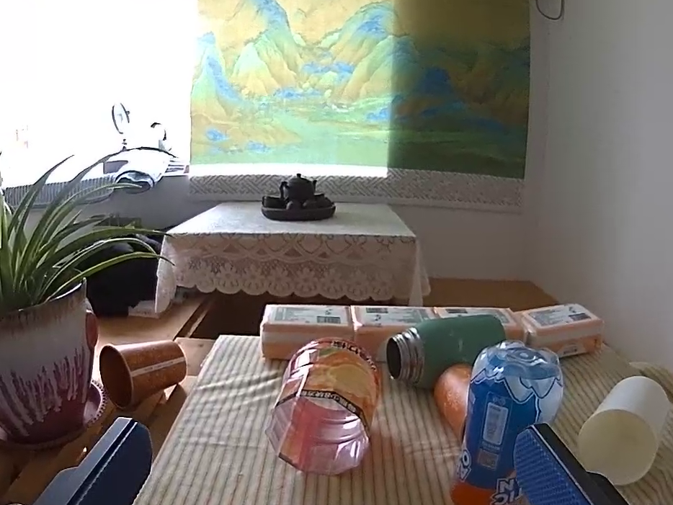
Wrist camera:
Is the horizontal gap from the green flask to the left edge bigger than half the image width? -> Yes
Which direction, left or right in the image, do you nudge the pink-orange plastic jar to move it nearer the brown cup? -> Left
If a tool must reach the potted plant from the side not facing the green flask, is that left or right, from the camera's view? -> Left
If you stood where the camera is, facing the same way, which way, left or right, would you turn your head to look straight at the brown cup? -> Left
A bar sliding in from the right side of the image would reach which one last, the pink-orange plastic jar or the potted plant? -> The potted plant
